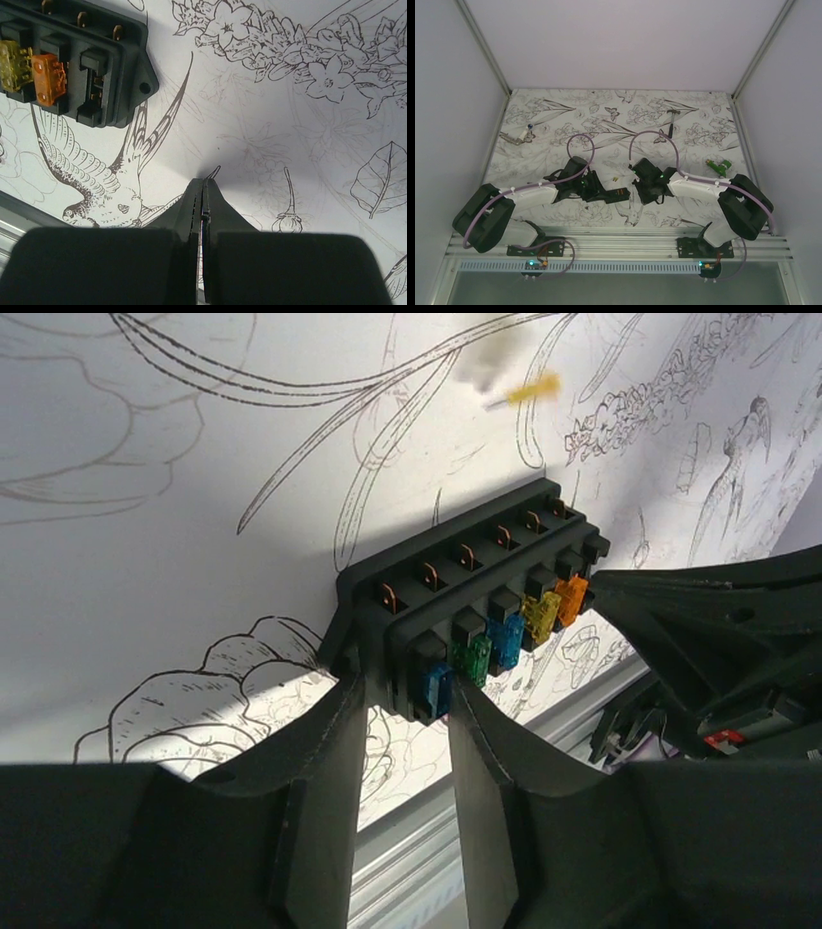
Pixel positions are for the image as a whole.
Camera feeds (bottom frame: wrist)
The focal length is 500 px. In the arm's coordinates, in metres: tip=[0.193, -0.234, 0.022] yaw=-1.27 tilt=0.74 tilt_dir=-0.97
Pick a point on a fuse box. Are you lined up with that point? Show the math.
Fuse box: pixel (476, 601)
Going straight down, the gripper lands at: (390, 682)
Offset right in the picture ≈ 0.027 m
Offset up in the picture ≈ 0.021 m
Picture right, in the arm's axes = (cos(yaw), sin(yaw)) = (cos(-1.27), sin(-1.27)) = (0.296, -0.955)
Picture up, in the arm's axes = (-sin(yaw), cos(yaw)) = (0.955, 0.296)
Move = offset right * picture right + offset up * picture up = 0.027 * (0.296, -0.955) + 0.021 * (0.955, 0.296) = (0.028, -0.020) m
New position = tip + move = (0.193, -0.234) + (0.028, -0.020) = (0.221, -0.254) m
Distance to move = sqrt(0.028^2 + (-0.020)^2) = 0.034 m
Lined up (within 0.02 m)? 0.034 >= 0.02, so no
